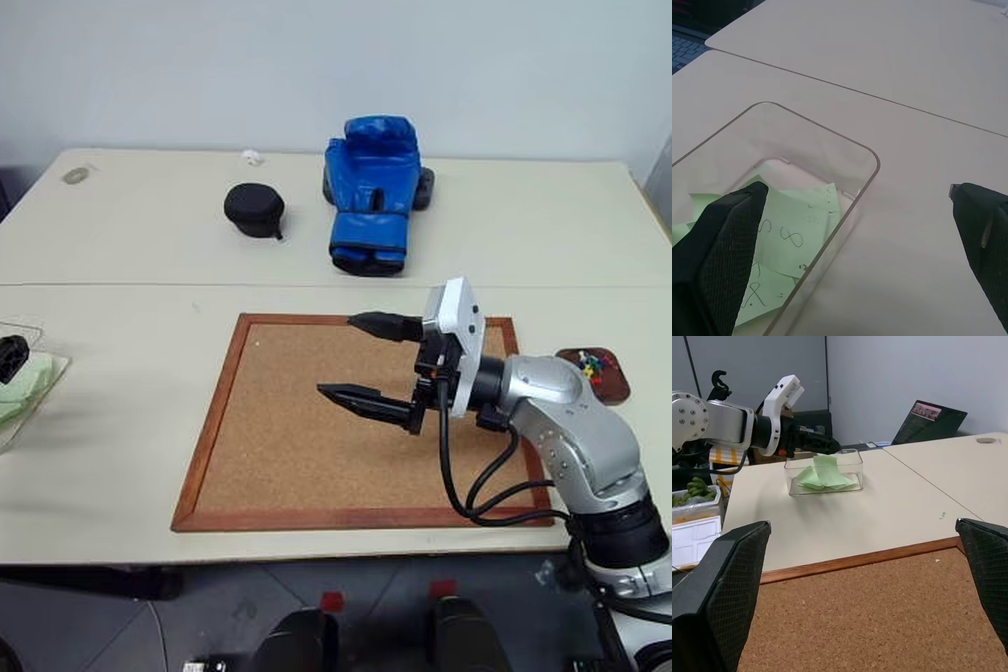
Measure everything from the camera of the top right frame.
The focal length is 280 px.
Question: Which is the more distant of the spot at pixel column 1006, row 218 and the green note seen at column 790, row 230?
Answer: the green note seen at column 790, row 230

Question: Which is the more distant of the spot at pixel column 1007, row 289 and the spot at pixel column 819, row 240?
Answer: the spot at pixel column 819, row 240

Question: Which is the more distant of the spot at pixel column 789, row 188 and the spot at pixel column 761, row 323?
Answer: the spot at pixel column 789, row 188

